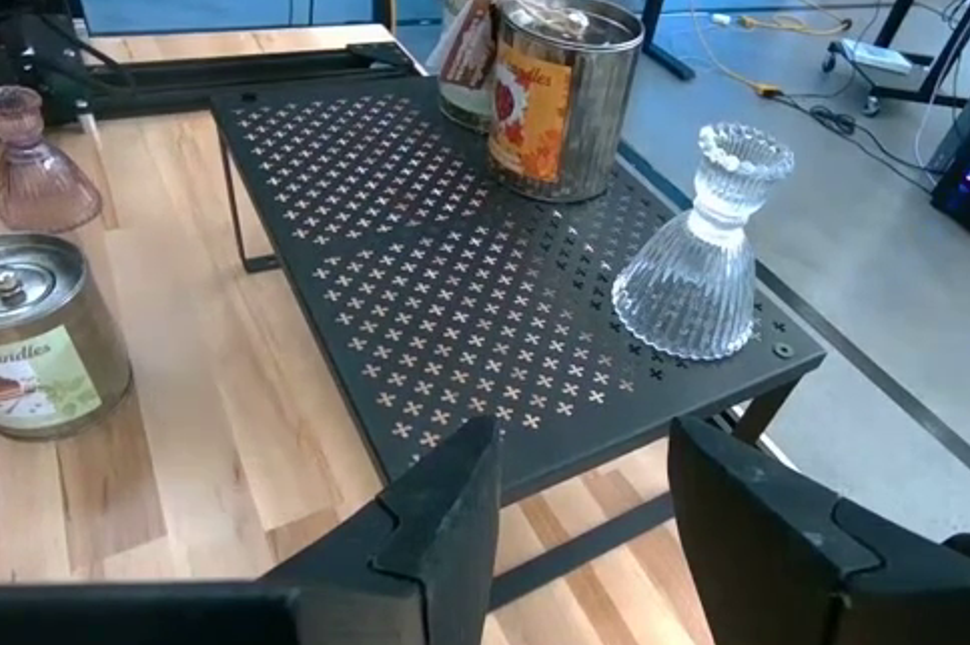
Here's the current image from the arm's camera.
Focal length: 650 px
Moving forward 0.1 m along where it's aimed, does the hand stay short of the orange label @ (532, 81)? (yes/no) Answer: Yes.
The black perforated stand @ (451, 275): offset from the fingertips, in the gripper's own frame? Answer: 0.05 m left, 0.03 m down and 0.20 m forward.
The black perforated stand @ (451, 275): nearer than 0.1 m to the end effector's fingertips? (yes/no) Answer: No.
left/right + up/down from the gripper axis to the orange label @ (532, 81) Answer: 0.01 m left and 0.06 m up.
